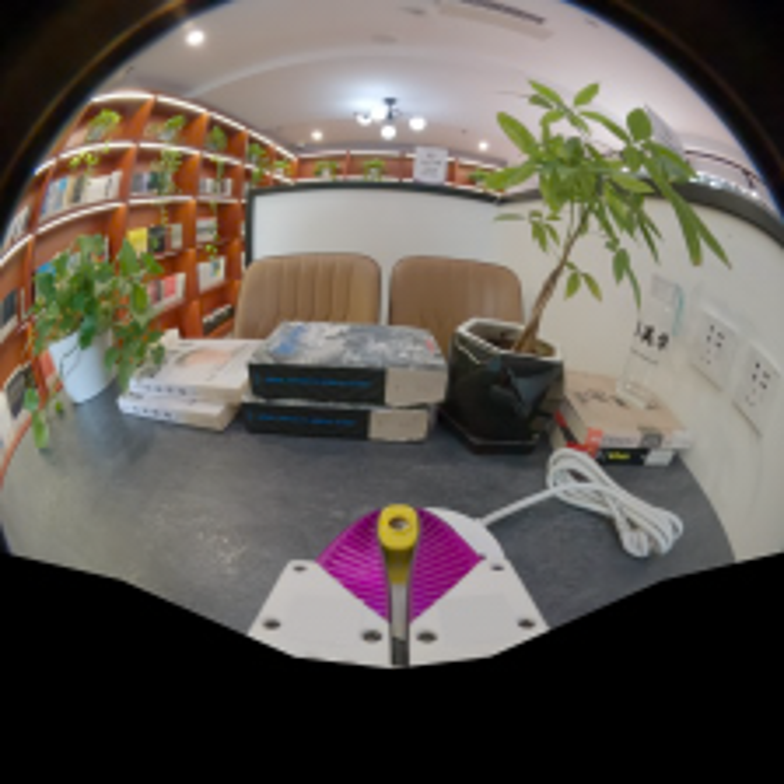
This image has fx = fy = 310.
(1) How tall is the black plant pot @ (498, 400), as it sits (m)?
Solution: It's 0.114 meters tall.
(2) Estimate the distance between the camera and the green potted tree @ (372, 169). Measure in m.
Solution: It's 3.600 meters away.
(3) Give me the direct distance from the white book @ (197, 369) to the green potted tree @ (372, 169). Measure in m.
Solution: Approximately 4.563 meters.
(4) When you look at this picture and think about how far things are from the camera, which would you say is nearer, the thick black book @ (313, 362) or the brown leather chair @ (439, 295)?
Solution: The closer one is the thick black book.
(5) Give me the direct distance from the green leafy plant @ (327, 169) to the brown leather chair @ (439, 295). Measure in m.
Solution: They're about 4.254 meters apart.
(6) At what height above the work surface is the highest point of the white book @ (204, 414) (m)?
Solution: It reaches 0.025 meters.
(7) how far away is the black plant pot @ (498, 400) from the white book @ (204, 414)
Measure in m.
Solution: Roughly 0.323 meters in a straight line.
